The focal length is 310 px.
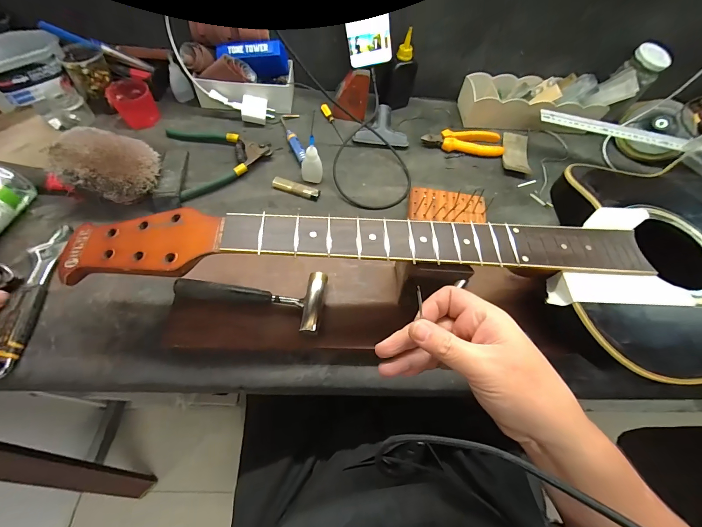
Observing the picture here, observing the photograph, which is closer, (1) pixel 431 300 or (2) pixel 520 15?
(1) pixel 431 300

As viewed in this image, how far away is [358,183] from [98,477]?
98.2 centimetres

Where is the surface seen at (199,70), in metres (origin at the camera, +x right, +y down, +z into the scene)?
(-0.273, -0.346, 0.558)

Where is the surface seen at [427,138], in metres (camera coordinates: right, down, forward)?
(0.148, -0.242, 0.602)

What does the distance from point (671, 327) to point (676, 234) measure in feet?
0.434

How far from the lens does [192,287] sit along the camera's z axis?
14.74 inches

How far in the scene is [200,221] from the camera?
31.9 cm

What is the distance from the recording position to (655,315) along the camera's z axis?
0.338 m

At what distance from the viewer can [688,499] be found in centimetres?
51.4

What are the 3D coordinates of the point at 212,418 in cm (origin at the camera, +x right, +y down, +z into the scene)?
(-48.8, 54.5, 109.4)

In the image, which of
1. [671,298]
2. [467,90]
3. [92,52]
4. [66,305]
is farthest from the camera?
[467,90]

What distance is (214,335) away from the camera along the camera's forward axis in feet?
1.180

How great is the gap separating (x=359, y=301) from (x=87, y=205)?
0.450 metres

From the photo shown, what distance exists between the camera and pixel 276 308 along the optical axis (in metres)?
0.376

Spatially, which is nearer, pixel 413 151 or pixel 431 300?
pixel 431 300

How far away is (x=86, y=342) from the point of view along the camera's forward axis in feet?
1.234

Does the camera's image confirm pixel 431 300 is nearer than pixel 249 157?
Yes

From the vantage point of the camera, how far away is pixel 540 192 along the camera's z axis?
0.571 metres

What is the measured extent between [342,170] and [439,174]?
0.582 ft

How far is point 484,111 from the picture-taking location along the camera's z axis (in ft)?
2.014

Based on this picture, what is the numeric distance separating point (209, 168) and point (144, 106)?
0.603 ft

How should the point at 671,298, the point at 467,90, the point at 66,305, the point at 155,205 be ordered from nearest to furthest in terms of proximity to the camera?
the point at 671,298
the point at 66,305
the point at 155,205
the point at 467,90

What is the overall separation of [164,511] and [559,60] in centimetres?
155.8
